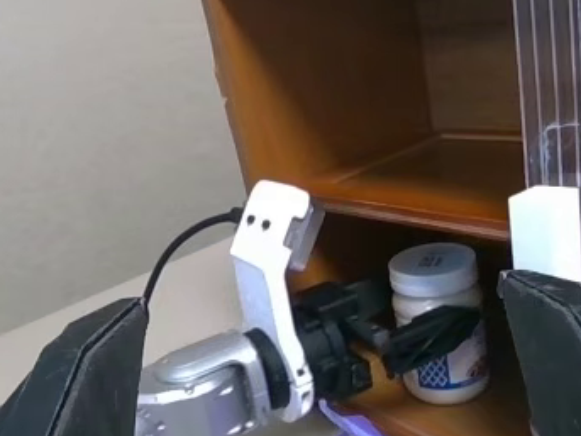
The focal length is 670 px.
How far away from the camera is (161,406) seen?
0.34m

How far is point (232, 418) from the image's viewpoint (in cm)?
36.2

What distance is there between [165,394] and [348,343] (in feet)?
0.40

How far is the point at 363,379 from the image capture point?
399mm

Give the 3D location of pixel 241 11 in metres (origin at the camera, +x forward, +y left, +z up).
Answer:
(0.435, 0.032, 0.134)

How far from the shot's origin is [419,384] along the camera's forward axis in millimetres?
441

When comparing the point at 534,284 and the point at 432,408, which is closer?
the point at 534,284

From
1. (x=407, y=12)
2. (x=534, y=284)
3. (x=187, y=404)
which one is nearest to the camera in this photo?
(x=534, y=284)

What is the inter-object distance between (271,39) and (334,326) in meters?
0.20

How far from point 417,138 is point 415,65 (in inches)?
2.30

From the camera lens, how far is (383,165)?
49.6cm

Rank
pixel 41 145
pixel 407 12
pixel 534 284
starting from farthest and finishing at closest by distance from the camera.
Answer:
1. pixel 41 145
2. pixel 407 12
3. pixel 534 284

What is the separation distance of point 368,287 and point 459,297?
0.06 m

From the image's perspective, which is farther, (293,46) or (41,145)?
(41,145)

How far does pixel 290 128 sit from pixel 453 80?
15.1cm

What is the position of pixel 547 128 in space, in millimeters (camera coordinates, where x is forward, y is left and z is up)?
(284, -107, 37)

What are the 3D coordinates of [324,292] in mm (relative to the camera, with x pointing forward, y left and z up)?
(420, -21, -48)

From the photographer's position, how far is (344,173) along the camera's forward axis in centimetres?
48.8

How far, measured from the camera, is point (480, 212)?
34.1 centimetres

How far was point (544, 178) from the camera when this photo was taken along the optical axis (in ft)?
0.95

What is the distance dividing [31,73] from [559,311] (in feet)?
2.88

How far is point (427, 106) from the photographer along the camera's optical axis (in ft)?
1.83

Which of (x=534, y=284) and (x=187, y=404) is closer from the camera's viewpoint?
(x=534, y=284)
